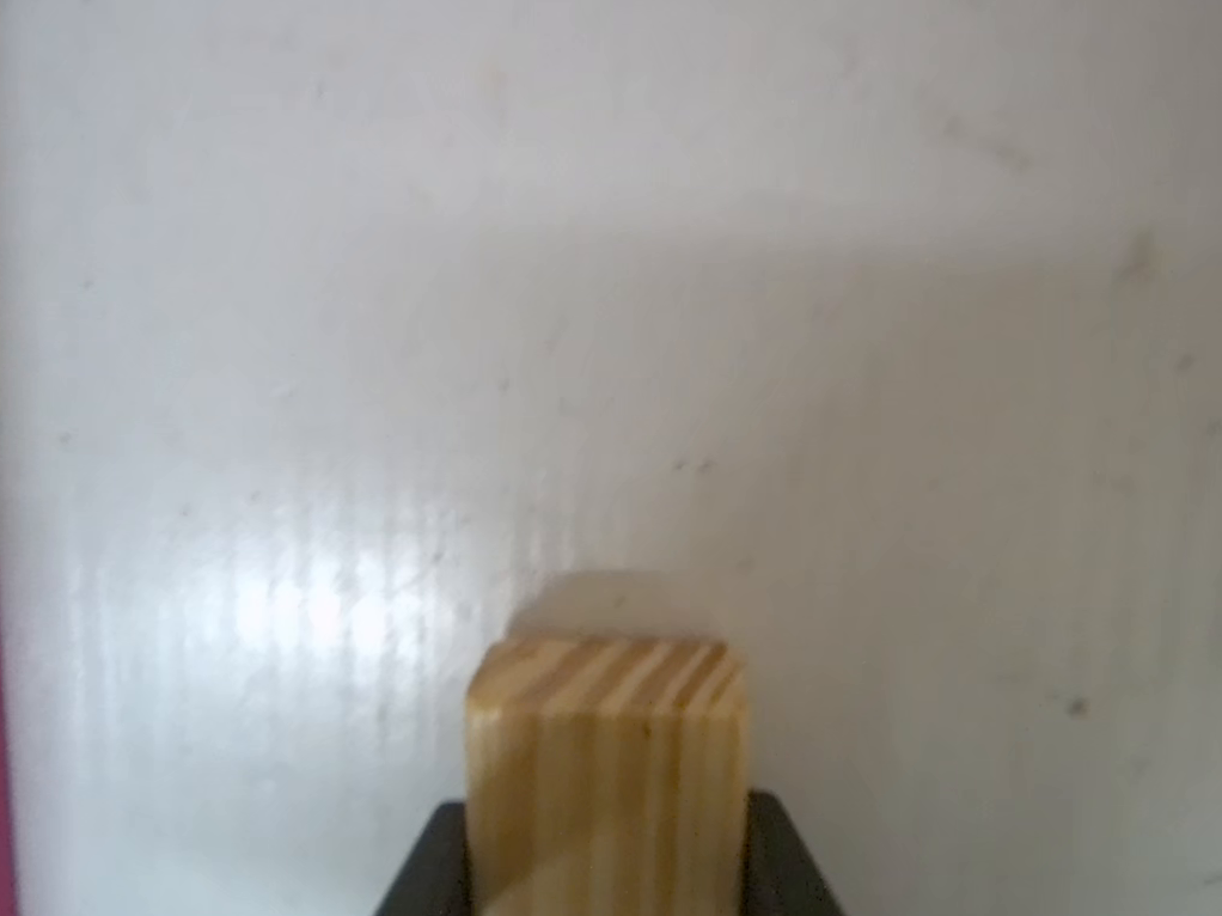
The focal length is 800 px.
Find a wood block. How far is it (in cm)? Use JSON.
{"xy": [603, 727], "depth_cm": 8.1}
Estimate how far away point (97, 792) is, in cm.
10.9
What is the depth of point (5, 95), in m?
0.094
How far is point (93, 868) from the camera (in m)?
0.111
